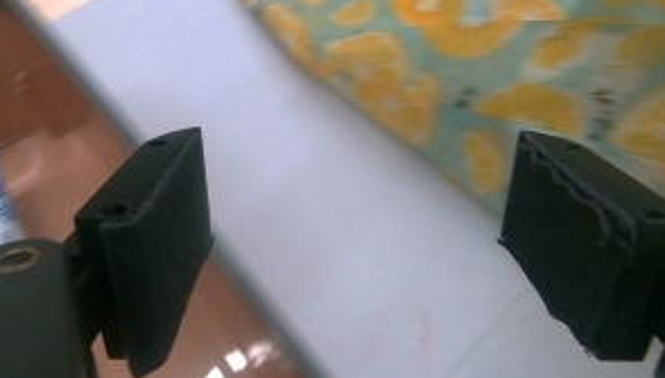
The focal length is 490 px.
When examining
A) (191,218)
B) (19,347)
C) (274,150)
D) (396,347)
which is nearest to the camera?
(19,347)

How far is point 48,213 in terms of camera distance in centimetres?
23.1

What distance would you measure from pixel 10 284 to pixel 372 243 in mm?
180

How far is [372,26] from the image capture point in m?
0.299

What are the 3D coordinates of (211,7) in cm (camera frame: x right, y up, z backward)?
(-7.6, 11.4, -31.2)

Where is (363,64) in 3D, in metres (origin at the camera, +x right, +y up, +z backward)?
(0.015, 0.060, -0.242)

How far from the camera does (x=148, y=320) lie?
0.082 meters

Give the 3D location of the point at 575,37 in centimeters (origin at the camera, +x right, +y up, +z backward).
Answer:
(9.7, 6.0, -19.9)

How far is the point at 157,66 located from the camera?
11.25 inches

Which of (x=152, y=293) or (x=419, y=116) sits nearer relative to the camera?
(x=152, y=293)

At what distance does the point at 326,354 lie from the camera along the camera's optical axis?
0.208 meters

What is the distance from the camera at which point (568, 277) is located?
90 millimetres

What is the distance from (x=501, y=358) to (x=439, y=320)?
0.030 metres

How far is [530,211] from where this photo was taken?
0.334 feet

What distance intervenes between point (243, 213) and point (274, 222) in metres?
0.016

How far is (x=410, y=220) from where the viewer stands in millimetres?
243

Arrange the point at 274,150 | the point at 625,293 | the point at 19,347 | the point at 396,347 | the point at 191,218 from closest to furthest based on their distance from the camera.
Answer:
the point at 19,347 < the point at 625,293 < the point at 191,218 < the point at 396,347 < the point at 274,150

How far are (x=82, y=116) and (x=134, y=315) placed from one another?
18.9 cm

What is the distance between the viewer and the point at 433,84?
0.741ft

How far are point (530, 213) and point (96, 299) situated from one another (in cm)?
8.4

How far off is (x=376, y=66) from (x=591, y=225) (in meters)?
0.171

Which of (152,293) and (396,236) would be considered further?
(396,236)

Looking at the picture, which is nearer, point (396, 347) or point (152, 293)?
point (152, 293)
